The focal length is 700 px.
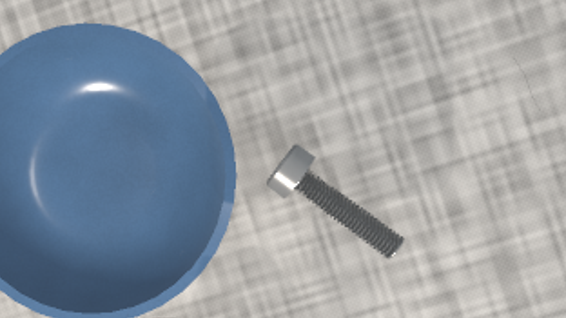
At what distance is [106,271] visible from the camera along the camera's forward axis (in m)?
0.210

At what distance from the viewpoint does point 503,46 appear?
0.216 m

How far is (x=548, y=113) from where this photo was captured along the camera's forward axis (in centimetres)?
21.6

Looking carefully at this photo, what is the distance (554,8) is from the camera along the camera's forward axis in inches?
8.49

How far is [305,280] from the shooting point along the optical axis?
21.8 centimetres

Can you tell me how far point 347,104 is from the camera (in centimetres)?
21.7

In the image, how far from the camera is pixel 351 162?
21.7 centimetres

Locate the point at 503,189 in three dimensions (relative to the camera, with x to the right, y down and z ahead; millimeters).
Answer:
(64, 9, 217)

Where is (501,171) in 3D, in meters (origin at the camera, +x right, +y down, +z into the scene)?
(0.063, 0.004, 0.217)

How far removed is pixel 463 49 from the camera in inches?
8.51
